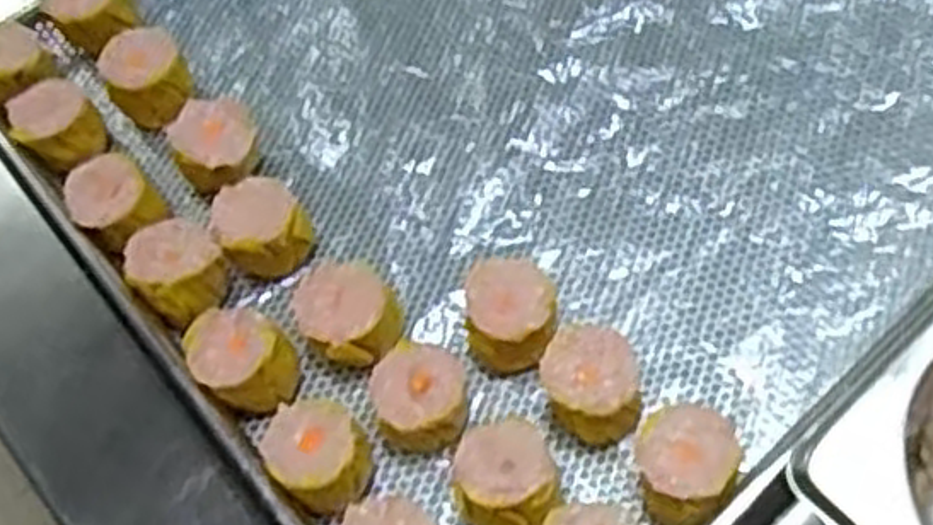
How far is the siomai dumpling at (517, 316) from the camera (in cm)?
43.7
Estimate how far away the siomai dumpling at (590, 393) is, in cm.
41.9
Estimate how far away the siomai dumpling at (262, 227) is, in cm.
47.0
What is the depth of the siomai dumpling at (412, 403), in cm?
42.2
